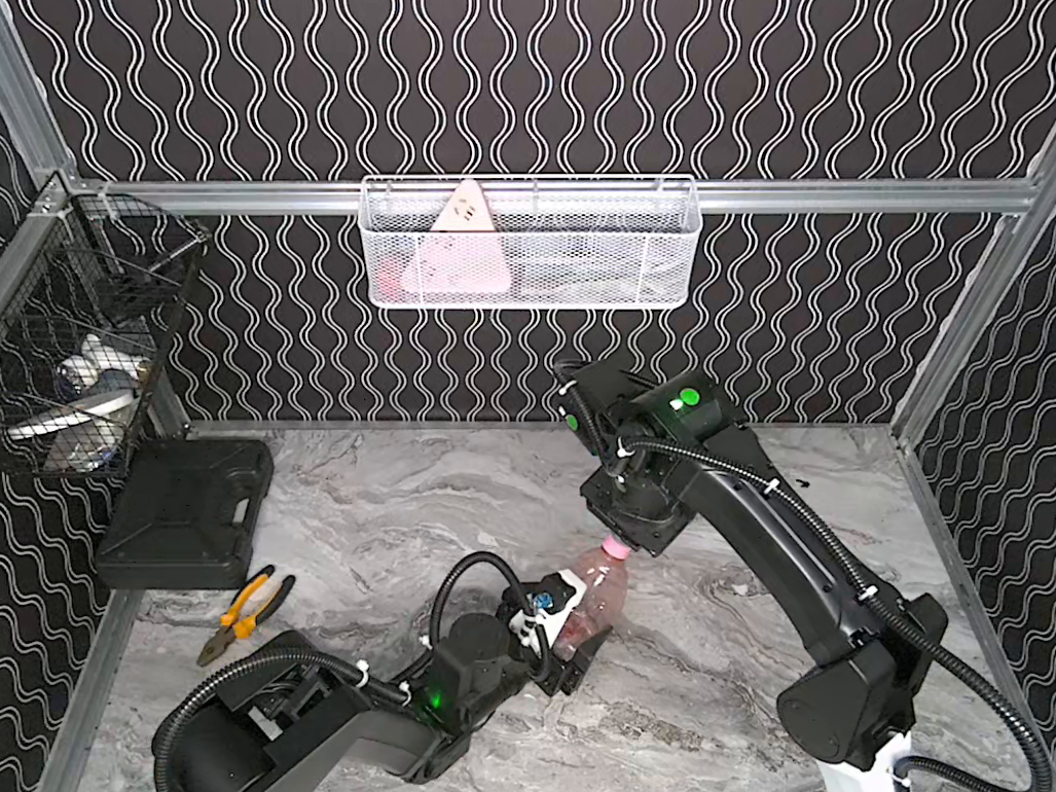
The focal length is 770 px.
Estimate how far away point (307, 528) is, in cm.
111.0
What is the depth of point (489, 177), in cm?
96.3
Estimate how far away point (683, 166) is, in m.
0.950
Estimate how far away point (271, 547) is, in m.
1.091
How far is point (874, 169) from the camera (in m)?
0.949
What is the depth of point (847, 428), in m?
1.242
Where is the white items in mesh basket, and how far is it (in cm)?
(84, 427), 75.1 cm
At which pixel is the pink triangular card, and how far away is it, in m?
(463, 253), 0.899 m
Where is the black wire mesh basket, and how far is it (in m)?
(59, 380), 0.860 m
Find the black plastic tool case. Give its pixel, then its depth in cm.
(181, 511), 105.8 cm
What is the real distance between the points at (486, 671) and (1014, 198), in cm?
87.3
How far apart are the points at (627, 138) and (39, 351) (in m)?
0.754
